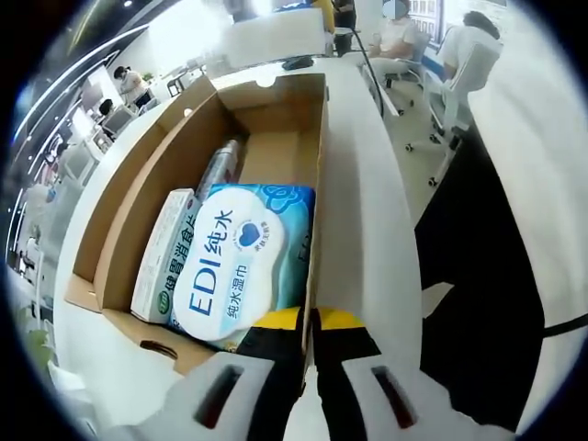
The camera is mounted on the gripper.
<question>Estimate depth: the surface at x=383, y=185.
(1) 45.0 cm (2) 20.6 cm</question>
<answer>2</answer>
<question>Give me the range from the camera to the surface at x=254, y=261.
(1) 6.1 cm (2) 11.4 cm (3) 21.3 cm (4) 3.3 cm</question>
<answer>2</answer>
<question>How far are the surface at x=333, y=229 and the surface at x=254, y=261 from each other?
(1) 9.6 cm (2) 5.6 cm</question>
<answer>1</answer>
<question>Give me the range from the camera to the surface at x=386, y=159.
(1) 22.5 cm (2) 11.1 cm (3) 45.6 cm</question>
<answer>1</answer>
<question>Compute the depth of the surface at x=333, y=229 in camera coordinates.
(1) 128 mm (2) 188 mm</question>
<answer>2</answer>
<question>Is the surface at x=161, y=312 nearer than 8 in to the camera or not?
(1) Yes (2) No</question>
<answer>1</answer>
